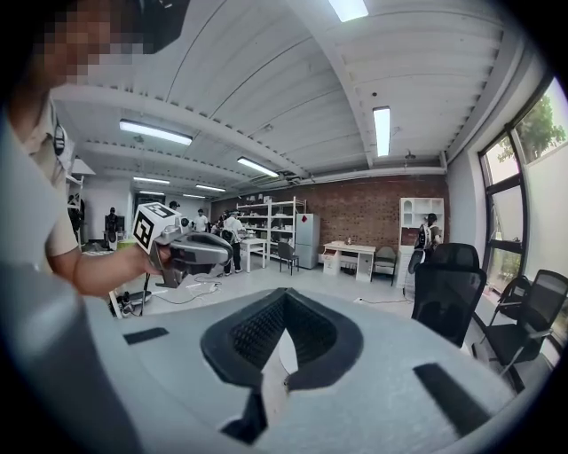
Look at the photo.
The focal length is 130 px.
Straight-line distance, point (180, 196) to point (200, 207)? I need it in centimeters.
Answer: 104.9
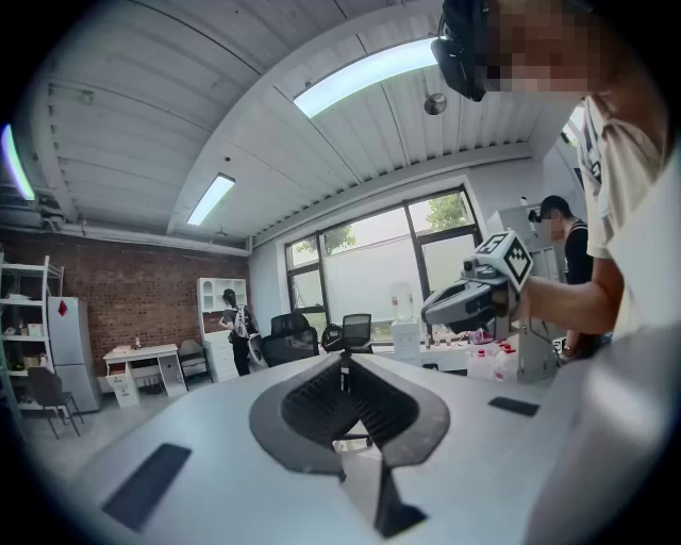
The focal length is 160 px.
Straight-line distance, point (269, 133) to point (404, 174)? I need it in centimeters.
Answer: 180.0
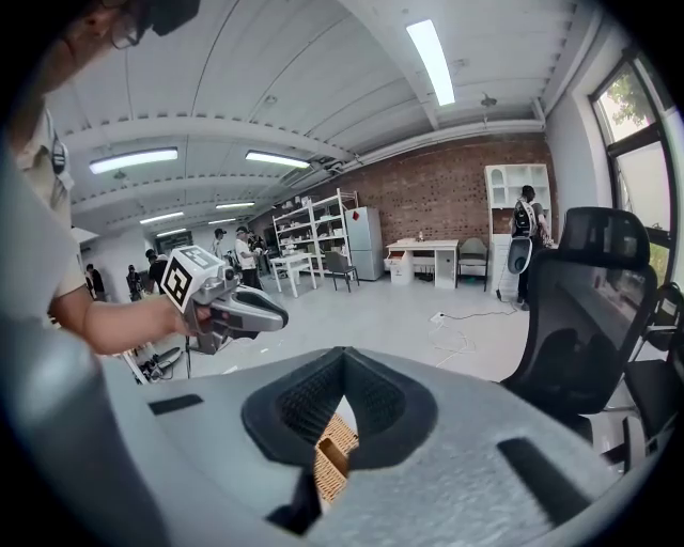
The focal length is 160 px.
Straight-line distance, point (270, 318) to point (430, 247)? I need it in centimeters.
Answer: 281.4
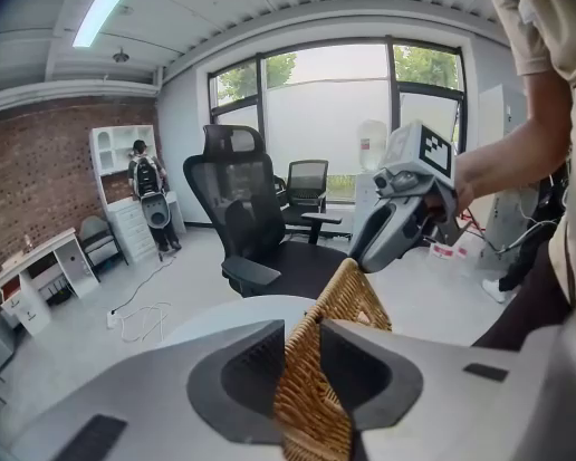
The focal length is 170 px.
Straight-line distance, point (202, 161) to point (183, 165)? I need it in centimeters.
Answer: 8.8
